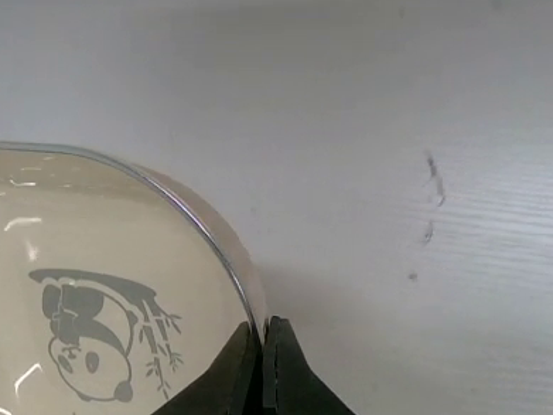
Q: Estimate the extra distance from the camera to the point at (326, 190) compared with the point at (50, 292).
A: About 8.8 cm.
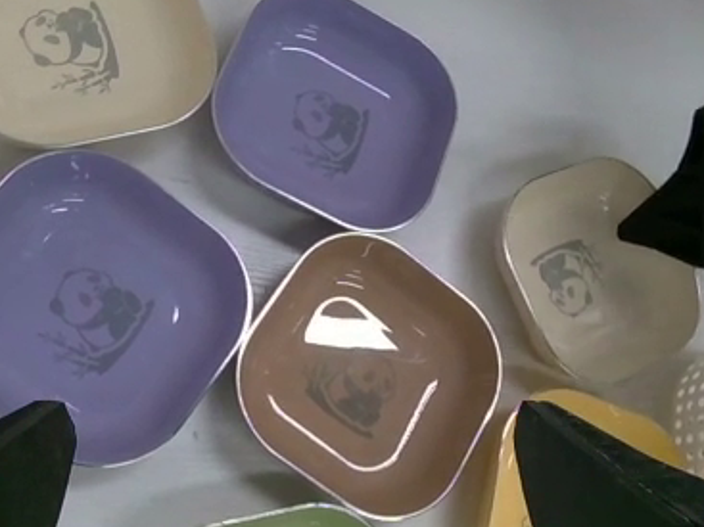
Q: Estimate the extra distance from the camera to the point at (591, 23) compared with the point at (668, 319).
A: About 8.4 cm.
